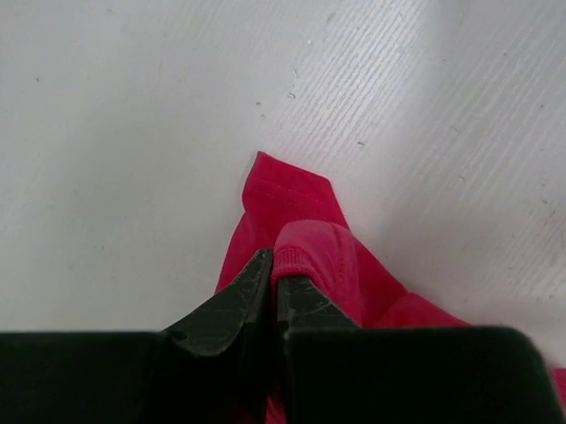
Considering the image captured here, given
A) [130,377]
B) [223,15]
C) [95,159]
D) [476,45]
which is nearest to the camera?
[130,377]

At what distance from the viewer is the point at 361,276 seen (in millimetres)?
209

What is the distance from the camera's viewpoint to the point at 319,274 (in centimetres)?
12.6

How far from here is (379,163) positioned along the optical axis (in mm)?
213

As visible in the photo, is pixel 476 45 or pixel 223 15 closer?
pixel 476 45

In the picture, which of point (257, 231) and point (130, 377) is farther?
point (257, 231)

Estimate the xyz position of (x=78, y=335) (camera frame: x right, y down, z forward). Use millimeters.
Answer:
(-17, 10, 34)

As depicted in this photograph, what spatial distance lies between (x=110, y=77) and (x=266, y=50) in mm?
95

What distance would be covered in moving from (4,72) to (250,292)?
252 mm

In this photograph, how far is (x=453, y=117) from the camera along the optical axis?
203 millimetres

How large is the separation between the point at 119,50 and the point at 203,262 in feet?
0.434

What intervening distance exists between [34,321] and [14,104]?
14.0 centimetres

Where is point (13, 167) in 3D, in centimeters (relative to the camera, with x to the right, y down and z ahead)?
(-17.2, -2.8, 26.3)

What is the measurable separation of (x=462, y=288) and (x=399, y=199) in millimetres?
56

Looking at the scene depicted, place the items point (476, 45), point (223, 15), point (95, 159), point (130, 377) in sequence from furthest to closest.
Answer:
1. point (95, 159)
2. point (223, 15)
3. point (476, 45)
4. point (130, 377)

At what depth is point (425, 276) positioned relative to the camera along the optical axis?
213mm

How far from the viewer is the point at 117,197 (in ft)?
0.815

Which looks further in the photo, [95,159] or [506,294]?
[95,159]

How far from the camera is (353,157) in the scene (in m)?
0.216

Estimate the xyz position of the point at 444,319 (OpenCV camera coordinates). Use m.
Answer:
(0.082, 0.054, 0.205)

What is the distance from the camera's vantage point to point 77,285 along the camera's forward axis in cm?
26.1

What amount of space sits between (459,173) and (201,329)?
0.170 m

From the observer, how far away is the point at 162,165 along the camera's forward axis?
0.240 meters
